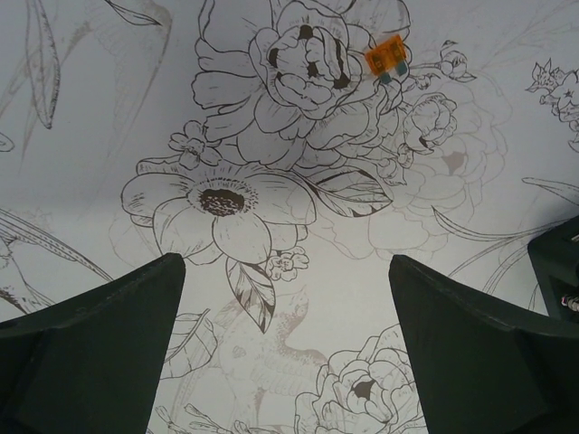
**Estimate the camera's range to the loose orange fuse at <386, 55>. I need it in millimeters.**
174 mm

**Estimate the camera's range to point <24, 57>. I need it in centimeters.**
15.8 cm

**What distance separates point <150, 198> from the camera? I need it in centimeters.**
18.2 cm

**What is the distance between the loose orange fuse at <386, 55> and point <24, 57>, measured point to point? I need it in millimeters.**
168 mm

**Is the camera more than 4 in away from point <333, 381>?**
Yes

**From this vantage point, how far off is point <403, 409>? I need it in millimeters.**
241 mm

